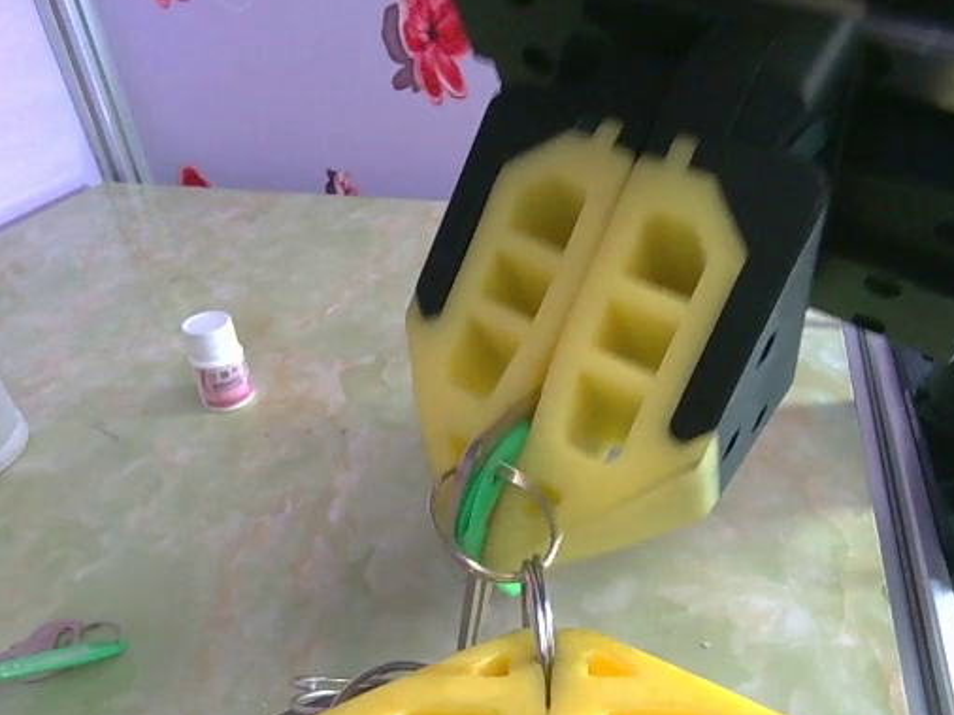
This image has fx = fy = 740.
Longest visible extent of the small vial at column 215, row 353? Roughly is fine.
6cm
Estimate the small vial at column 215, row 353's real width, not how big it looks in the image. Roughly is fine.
3cm
